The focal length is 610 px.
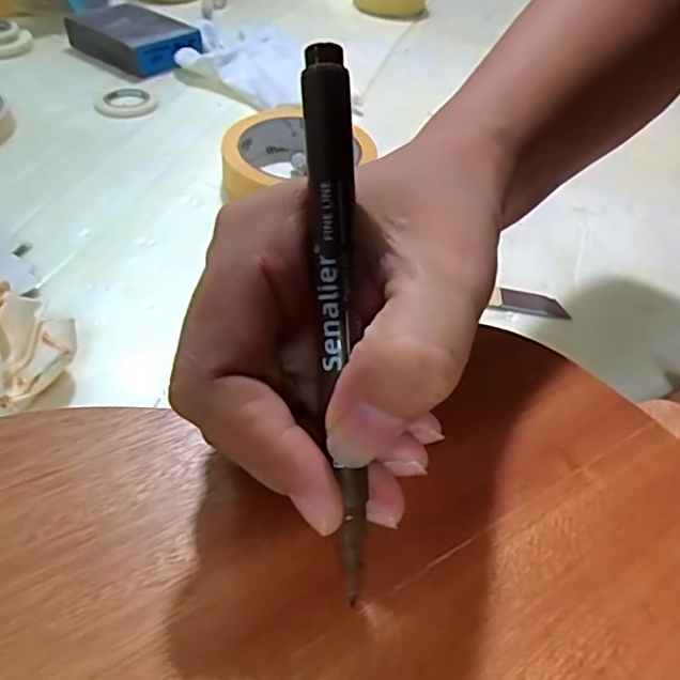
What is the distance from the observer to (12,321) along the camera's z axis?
26.9 centimetres

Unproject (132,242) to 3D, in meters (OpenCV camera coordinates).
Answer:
(-0.122, -0.057, 0.358)

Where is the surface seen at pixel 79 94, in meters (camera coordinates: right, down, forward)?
(-0.204, -0.193, 0.480)

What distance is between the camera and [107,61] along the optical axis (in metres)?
0.54

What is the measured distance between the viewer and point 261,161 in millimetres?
437

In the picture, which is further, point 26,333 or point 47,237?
point 47,237

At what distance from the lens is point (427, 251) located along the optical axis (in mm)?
135

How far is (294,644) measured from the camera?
13.6cm

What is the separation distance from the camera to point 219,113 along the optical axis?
480 mm

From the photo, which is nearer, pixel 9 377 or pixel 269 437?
pixel 269 437

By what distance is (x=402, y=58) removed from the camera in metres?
0.58

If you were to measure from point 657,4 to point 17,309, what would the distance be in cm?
29.8

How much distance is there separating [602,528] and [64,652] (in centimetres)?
13.8

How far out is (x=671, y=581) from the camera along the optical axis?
0.16 metres

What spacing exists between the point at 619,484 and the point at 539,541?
0.122 ft

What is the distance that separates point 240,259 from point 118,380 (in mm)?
176

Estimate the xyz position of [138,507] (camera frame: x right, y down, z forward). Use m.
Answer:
(-0.052, 0.043, 0.158)

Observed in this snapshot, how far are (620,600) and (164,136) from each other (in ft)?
1.35

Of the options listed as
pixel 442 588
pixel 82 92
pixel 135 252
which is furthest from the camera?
pixel 82 92

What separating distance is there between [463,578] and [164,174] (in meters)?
0.34

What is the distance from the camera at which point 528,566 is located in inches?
6.20

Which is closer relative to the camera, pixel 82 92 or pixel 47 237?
pixel 47 237

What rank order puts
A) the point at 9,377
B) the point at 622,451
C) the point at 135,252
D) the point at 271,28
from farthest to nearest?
1. the point at 271,28
2. the point at 135,252
3. the point at 9,377
4. the point at 622,451
